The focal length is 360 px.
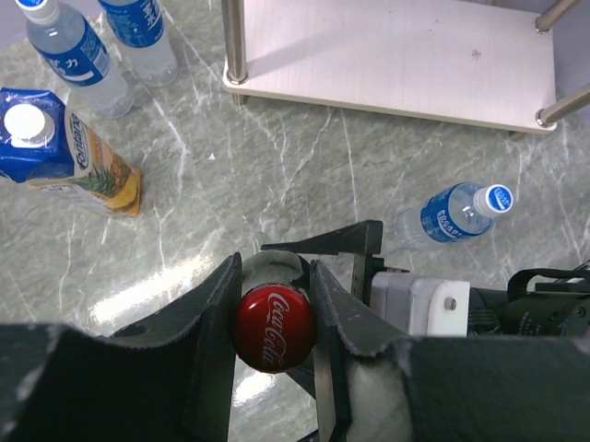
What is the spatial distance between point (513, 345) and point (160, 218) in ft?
1.730

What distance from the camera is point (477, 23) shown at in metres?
0.556

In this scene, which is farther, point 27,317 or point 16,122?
point 27,317

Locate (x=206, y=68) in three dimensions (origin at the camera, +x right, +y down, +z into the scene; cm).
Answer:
(-13.6, -24.3, 56.3)

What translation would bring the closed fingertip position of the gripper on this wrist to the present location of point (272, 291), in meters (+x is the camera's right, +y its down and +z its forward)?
(0.000, 0.003, -0.042)

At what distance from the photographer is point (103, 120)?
0.532 meters

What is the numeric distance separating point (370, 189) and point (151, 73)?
36.6 centimetres

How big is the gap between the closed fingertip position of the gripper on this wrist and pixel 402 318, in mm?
59

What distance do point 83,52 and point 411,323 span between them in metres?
0.437

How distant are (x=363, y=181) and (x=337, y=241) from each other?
0.333m

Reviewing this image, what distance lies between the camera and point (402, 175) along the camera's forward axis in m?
0.570

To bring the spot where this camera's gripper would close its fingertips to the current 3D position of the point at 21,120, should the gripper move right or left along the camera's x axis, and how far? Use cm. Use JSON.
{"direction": "left", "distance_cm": 21.1}

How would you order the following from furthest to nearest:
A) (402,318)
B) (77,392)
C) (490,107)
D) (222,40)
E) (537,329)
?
1. (222,40)
2. (490,107)
3. (537,329)
4. (402,318)
5. (77,392)

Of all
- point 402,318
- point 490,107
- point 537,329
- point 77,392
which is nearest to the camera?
point 77,392

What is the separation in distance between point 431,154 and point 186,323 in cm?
57.7

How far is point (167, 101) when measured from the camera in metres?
0.547

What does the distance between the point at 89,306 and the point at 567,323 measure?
0.522 metres

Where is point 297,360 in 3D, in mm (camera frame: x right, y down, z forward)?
(0, 12, 32)

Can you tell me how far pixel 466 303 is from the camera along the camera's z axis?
16.7cm

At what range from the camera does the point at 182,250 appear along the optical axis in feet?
1.686

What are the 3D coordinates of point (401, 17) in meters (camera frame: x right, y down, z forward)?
(0.164, -0.314, 0.543)

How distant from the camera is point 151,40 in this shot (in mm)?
450

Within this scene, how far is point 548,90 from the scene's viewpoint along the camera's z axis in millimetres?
550

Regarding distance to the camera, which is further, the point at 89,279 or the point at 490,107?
the point at 490,107

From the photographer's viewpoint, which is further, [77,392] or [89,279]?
[89,279]

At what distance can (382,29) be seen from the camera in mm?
536

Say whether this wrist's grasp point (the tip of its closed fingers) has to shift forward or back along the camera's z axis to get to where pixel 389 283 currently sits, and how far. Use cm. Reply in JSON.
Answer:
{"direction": "forward", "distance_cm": 2.0}
